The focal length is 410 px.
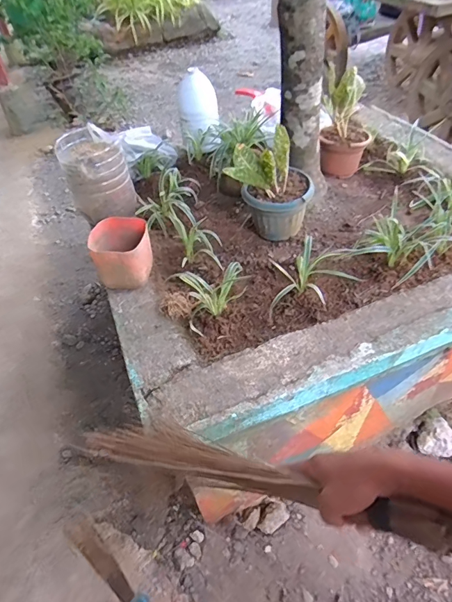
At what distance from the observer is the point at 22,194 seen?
8.489 feet

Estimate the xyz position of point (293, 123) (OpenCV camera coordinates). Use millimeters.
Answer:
(191, -501, 1138)

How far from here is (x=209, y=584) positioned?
112.8cm

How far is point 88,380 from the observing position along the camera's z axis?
157.5 centimetres

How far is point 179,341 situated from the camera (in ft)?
3.106

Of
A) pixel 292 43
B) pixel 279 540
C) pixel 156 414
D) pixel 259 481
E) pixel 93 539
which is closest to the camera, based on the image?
pixel 259 481

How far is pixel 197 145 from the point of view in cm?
148.7

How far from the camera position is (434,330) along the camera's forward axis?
897 millimetres

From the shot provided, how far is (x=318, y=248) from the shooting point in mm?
1133

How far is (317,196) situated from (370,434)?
771 mm

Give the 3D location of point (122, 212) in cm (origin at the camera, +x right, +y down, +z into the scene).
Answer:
(-32.1, -27.7, 126.2)

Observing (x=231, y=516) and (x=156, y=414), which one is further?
(x=231, y=516)

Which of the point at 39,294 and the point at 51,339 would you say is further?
the point at 39,294

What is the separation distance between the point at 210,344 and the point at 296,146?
63.6 centimetres

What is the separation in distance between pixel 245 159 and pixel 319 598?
1168 mm

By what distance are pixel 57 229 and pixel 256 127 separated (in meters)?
1.413

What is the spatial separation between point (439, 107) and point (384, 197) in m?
1.281

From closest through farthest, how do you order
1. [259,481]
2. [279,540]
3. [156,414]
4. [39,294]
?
[259,481], [156,414], [279,540], [39,294]

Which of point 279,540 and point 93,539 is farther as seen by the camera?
point 279,540

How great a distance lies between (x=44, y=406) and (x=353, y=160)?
54.43 inches

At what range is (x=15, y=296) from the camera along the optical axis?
1.931 meters

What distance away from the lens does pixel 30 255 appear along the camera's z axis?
214.0 centimetres

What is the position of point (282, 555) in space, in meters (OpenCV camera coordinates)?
(0.160, 0.720, 1.150)
